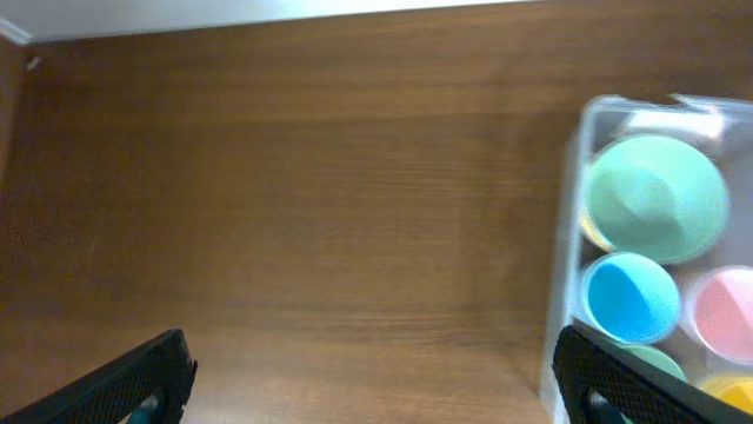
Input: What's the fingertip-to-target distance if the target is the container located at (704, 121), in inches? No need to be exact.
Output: about 16 inches
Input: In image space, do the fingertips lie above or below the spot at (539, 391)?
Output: above
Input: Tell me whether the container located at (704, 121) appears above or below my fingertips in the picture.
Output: above
